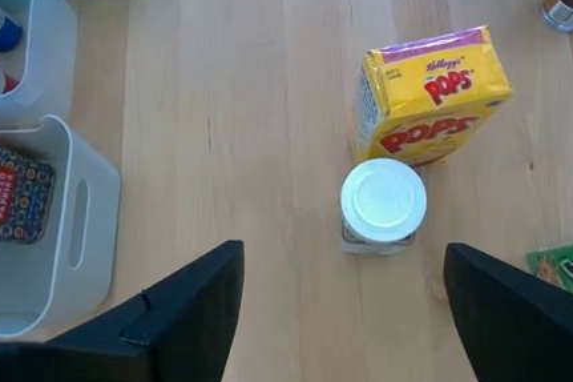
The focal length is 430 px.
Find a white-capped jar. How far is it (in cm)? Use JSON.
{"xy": [383, 192], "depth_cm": 22.5}
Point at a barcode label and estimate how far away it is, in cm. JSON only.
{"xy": [563, 13], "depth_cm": 33.9}
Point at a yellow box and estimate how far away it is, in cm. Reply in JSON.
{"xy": [434, 85], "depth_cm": 21.8}
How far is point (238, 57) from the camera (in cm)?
36.9
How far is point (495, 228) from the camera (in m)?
0.32
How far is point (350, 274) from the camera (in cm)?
32.2
